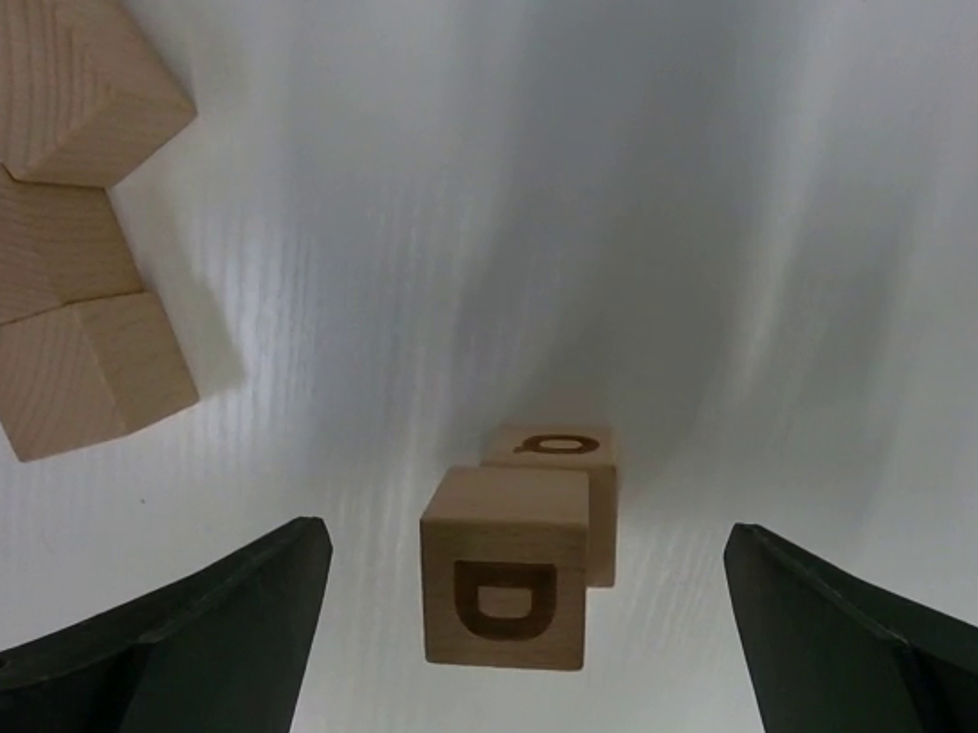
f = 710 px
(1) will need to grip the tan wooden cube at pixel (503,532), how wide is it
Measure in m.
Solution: Around 0.028m across.
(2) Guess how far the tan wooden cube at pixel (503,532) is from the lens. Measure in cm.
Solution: It's roughly 12.2cm from the lens.
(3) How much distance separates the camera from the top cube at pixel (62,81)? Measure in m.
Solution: Around 0.136m.
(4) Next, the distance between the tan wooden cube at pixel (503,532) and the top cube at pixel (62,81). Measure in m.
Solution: Estimated: 0.122m.
